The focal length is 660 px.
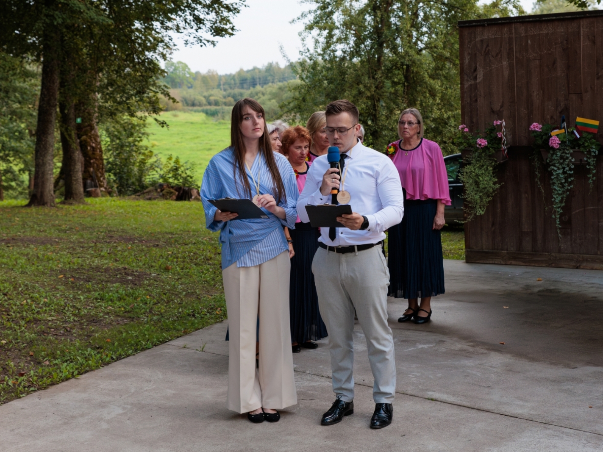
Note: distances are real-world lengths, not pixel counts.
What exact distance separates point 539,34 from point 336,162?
6538mm

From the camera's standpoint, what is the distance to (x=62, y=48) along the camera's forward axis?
17.1 meters

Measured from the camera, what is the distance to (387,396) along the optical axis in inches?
155

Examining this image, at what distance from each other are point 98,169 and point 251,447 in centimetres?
2279

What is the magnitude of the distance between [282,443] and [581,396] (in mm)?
1988

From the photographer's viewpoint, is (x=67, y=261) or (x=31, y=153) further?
(x=31, y=153)

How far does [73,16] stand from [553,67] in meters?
11.2

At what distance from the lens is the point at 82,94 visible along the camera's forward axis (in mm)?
19418

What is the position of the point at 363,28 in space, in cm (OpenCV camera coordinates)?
(205, -649, 2183)

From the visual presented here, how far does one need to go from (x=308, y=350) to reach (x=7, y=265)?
5297mm

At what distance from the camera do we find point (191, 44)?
18.9m

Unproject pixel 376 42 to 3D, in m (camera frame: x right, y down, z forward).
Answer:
(2.46, -6.06, 21.92)

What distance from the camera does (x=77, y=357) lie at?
540 cm

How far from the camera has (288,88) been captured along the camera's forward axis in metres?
24.8

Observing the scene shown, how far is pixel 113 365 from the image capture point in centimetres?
524

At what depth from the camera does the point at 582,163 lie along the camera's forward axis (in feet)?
28.3

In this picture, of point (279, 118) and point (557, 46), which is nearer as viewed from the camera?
point (557, 46)

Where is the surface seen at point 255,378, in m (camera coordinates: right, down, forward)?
(-0.29, 0.97, 4.22)

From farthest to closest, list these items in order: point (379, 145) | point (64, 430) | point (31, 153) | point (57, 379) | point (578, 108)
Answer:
1. point (31, 153)
2. point (379, 145)
3. point (578, 108)
4. point (57, 379)
5. point (64, 430)

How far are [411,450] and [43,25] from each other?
569 inches

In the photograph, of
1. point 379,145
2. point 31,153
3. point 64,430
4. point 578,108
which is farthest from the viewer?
point 31,153

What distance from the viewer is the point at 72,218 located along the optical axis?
607 inches

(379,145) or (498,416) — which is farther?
(379,145)
